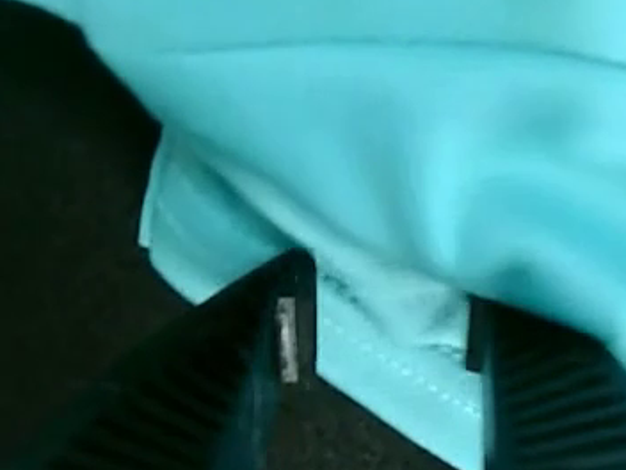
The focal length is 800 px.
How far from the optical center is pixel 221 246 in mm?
130

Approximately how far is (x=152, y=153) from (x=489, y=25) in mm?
55

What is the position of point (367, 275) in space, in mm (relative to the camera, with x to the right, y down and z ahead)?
(9, 6, 127)

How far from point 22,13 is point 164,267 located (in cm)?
4.5

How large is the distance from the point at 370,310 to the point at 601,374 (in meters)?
0.042

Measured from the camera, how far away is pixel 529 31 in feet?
0.347

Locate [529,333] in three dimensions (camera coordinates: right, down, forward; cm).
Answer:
(2.9, 1.3, 10.8)

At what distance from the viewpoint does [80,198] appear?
12.9 cm

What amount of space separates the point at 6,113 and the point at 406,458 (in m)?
0.092

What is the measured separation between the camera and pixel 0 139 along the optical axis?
12.5 centimetres

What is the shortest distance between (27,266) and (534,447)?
3.44 inches

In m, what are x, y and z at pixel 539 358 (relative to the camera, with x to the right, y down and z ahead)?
(0.029, 0.016, 0.103)

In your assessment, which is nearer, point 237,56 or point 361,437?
point 237,56

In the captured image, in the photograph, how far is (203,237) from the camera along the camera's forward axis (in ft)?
0.425

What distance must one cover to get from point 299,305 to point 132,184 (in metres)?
0.032

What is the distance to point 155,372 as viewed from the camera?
102 mm

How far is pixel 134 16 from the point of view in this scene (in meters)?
0.110

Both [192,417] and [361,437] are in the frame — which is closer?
[192,417]

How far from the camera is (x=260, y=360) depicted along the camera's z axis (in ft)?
0.358

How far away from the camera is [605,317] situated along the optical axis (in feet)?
0.370
